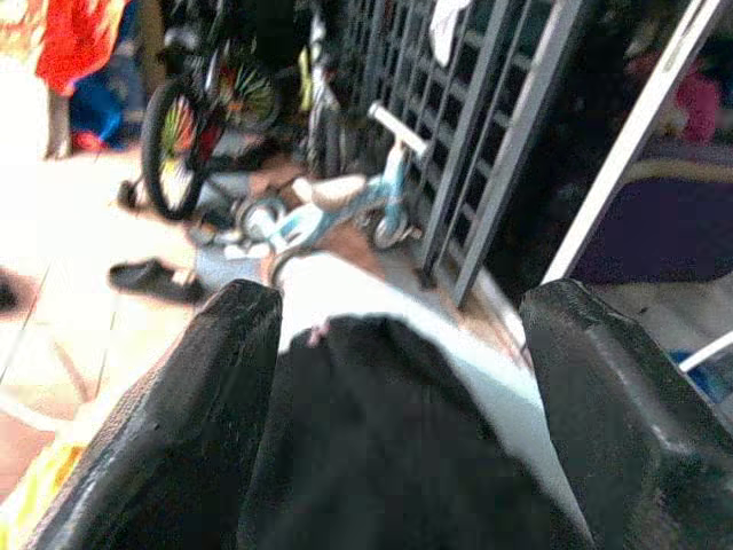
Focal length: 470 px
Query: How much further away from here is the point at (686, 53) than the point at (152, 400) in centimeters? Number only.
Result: 74.1
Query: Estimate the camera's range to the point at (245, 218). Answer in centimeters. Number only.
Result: 131.5
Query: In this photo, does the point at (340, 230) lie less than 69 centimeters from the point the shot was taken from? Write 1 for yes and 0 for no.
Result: 0
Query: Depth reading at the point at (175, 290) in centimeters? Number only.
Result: 112.1
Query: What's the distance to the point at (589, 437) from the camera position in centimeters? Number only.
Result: 7.2
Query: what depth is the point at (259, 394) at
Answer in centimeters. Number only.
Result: 8.1
